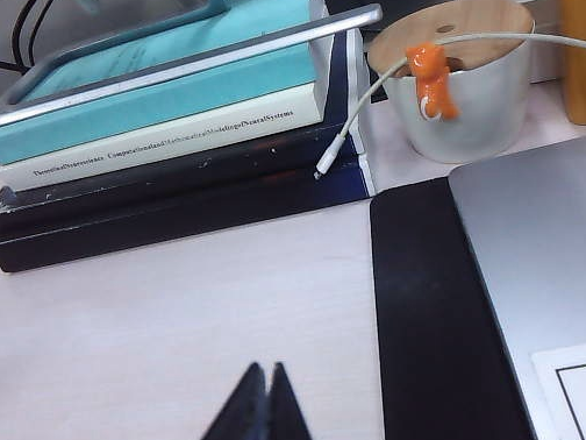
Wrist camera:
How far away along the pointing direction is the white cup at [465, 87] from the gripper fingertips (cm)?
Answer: 23.5 cm.
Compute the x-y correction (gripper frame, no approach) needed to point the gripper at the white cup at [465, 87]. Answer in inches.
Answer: 3.6 in right, then 1.7 in down.
